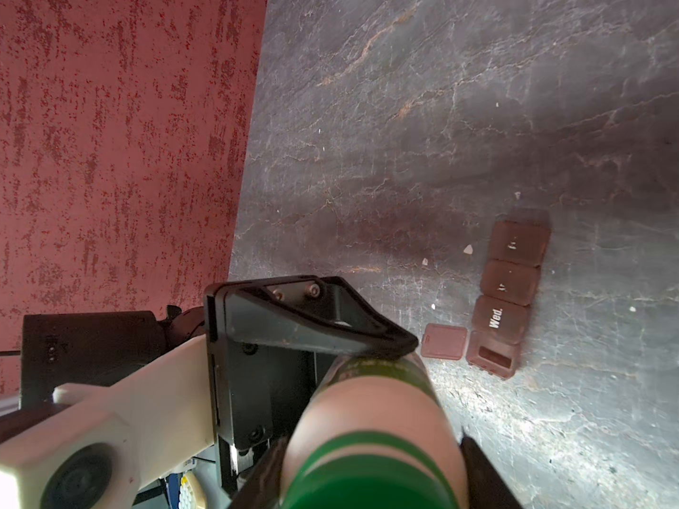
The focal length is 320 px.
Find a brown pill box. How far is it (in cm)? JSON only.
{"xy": [509, 296], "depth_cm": 25.0}
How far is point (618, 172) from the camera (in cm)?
22.3
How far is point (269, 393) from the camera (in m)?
0.16
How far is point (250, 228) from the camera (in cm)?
60.3
